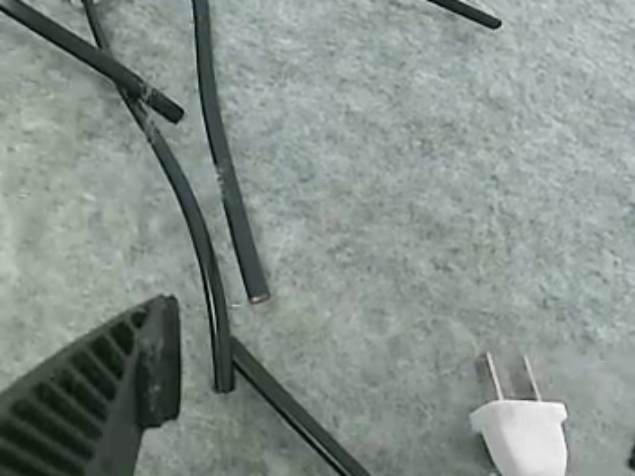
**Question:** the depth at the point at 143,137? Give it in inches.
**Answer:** Approximately 8.7 in.

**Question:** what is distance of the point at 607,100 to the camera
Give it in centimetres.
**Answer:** I'd say 29.7 cm.

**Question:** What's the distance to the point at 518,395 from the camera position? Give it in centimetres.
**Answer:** Approximately 22.0 cm.

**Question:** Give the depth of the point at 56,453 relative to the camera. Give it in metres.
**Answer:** Maybe 0.090 m.

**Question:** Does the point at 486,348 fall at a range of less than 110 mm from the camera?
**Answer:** No

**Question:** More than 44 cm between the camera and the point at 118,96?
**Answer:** No

